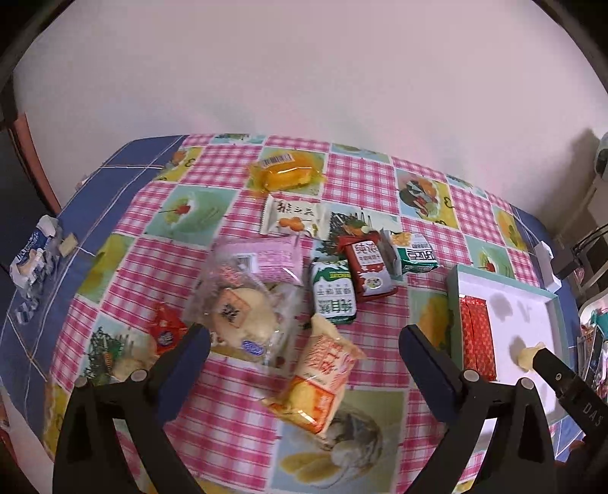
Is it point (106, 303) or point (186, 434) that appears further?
point (106, 303)

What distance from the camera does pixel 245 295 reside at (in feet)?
0.642

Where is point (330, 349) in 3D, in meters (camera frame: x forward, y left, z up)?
(0.182, -0.023, -0.073)

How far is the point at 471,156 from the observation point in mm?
368

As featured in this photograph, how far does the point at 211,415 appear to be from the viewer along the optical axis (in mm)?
172

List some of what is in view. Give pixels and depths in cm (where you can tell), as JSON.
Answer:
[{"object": "crumpled blue-and-white wrapper", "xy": [33, 258]}, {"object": "yellow cake", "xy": [287, 173], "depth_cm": 32.0}, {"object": "orange-and-white packet", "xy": [323, 374], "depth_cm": 17.1}, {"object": "red packet", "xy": [369, 270], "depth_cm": 24.7}, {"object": "green-and-white packet", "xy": [334, 292], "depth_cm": 22.9}, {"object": "pink packet", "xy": [271, 258], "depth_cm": 23.9}]

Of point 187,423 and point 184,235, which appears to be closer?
point 187,423

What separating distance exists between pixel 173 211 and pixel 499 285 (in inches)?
20.31

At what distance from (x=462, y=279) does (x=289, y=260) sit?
23.9 centimetres

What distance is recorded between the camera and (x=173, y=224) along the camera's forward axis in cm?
29.9

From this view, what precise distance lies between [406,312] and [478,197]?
354 millimetres

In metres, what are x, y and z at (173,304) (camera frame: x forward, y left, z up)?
(0.233, 0.147, -0.050)

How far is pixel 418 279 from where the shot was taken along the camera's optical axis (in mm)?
275

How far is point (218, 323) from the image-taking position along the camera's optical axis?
0.625 feet

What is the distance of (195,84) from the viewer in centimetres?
35.5

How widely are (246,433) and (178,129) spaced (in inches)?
24.35

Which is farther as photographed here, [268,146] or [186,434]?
[268,146]

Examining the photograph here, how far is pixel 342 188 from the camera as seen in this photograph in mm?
361
